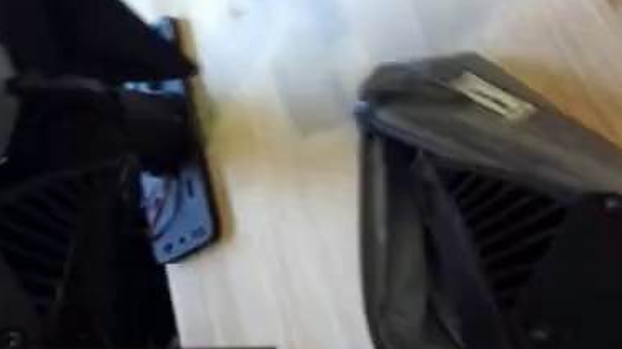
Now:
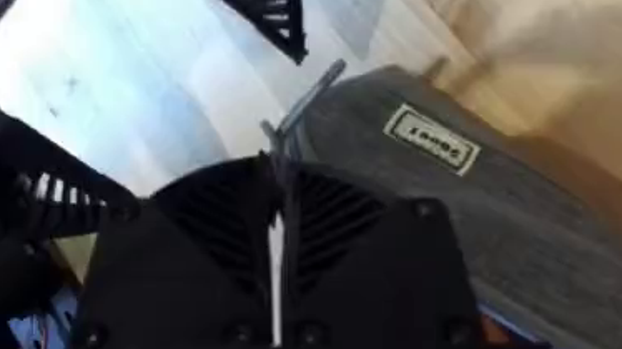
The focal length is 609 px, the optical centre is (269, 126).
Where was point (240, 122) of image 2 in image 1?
[383, 44]
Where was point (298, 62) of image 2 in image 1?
moved
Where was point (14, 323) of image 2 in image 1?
[148, 177]
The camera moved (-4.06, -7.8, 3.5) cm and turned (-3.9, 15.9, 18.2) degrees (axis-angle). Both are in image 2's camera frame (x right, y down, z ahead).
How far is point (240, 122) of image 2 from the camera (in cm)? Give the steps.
Same point in image 1: (383, 44)
Lens distortion: small
With the camera's turn undone = (383, 44) rotated by (3.9, -15.9, -18.2) degrees = (178, -3)
Shift in y = -3 - 122 = -125 px
Pixels from centre = -3 - 126 = -129 px
Depth = (focal length * move down - pixels from centre * move ahead) / shift = (609 * (-7.8) - (-129) * 3.5) / (-125) = (-4750.2 - (-451.5)) / (-125) = -4298.7 / (-125) = 34.4 cm
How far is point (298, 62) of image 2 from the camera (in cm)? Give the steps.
Same point in image 1: it moved, so can't triangulate
Estimated depth ≈ 24.5 cm
